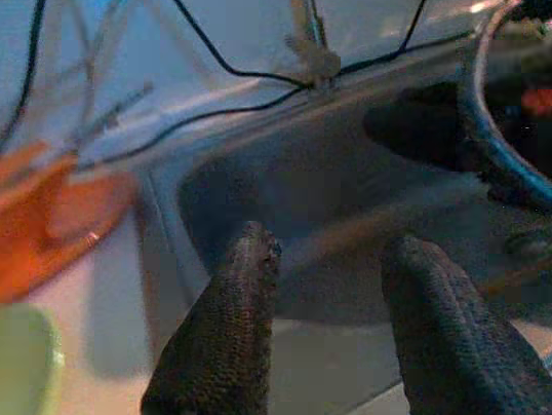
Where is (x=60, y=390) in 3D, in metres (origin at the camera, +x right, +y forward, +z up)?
(-0.094, 0.180, -0.080)

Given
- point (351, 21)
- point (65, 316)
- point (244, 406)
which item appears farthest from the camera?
point (351, 21)

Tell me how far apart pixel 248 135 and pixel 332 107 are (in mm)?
110

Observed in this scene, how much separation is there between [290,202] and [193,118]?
0.547 ft

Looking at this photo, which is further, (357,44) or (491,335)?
(357,44)

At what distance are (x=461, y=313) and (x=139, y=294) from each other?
0.206 meters

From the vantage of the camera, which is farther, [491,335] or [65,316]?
[65,316]

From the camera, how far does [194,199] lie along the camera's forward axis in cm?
41.4

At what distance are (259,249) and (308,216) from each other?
437 millimetres

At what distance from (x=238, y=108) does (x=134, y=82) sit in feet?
0.421

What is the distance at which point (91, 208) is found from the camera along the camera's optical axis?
361mm

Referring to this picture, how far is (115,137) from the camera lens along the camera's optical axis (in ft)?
1.684

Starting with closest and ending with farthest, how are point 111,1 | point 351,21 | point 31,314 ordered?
point 31,314 → point 111,1 → point 351,21

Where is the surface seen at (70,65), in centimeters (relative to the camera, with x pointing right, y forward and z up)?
(-23.1, 47.6, 15.9)

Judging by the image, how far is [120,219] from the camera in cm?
33.8

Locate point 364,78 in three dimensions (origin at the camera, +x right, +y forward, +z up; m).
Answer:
(0.117, 0.544, 0.169)

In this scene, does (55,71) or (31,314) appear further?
(55,71)

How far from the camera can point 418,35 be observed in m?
0.607

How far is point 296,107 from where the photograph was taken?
20.17 inches

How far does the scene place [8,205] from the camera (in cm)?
25.6

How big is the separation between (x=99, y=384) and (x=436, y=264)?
0.163m

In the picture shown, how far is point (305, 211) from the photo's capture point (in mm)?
519

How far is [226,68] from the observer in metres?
0.531
